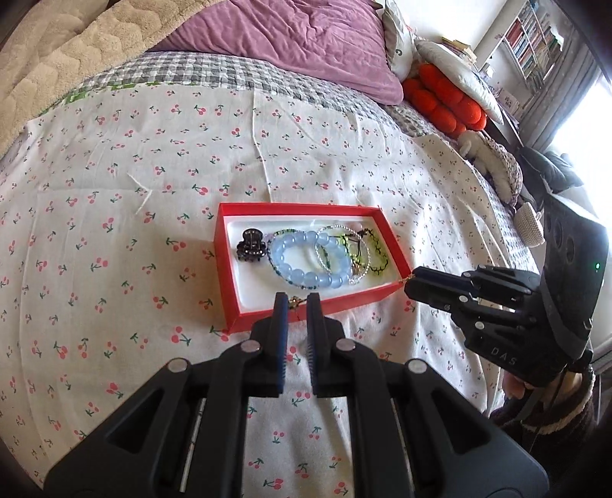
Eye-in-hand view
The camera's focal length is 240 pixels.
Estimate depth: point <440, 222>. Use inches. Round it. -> 16 in
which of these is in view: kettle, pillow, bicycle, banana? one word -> Pillow
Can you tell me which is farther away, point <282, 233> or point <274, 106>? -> Point <274, 106>
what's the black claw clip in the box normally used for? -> holding hair in place
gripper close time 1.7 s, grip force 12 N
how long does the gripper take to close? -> The gripper takes 1.7 s to close.
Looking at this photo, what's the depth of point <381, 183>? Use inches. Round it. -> 15 in
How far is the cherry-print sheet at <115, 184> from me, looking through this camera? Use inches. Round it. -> 8 in
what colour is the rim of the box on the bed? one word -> Red
